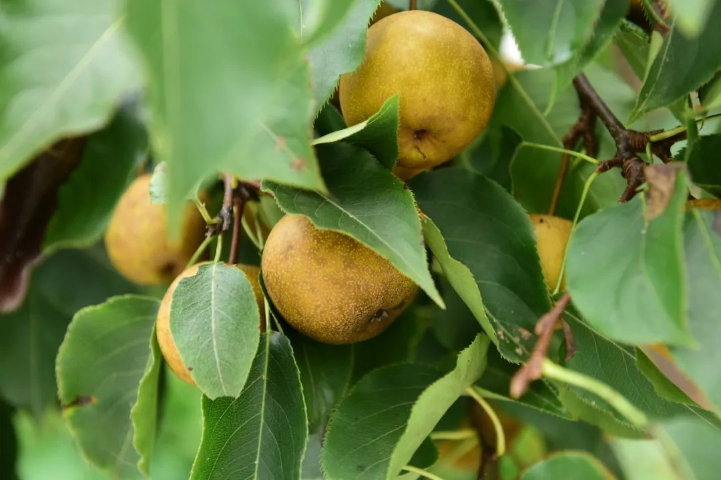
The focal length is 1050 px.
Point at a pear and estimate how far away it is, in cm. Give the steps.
Position in the image: (423, 85)
Edges: (383, 19), (460, 150)
Size in the image = sqrt((460 - 383)^2 + (150 - 19)^2) = 152 px
True size ≈ 6.0 cm
Distance = focal length * true size / size in the image = 1050 * 6.0 / 152 = 41.4 cm
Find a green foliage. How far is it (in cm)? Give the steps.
Position in the image: (215, 327)
Edges: (209, 264), (221, 395)
Size in the image = sqrt((221 - 209)^2 + (395 - 264)^2) = 132 px
True size ≈ 5.0 cm
Distance = focal length * true size / size in the image = 1050 * 5.0 / 132 = 39.8 cm
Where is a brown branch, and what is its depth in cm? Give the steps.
Position in the image: (623, 139)
Edges: (576, 76), (645, 180)
Size in the image = sqrt((645 - 576)^2 + (180 - 76)^2) = 125 px
True size ≈ 5.1 cm
Distance = focal length * true size / size in the image = 1050 * 5.1 / 125 = 42.8 cm
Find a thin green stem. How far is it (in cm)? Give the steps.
Position in the image: (573, 227)
Edges: (555, 295), (593, 172)
Size in the image = sqrt((593 - 555)^2 + (295 - 172)^2) = 129 px
True size ≈ 5.3 cm
Distance = focal length * true size / size in the image = 1050 * 5.3 / 129 = 43.1 cm
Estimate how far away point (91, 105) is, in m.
0.346
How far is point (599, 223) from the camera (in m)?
0.365
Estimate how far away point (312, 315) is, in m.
0.410
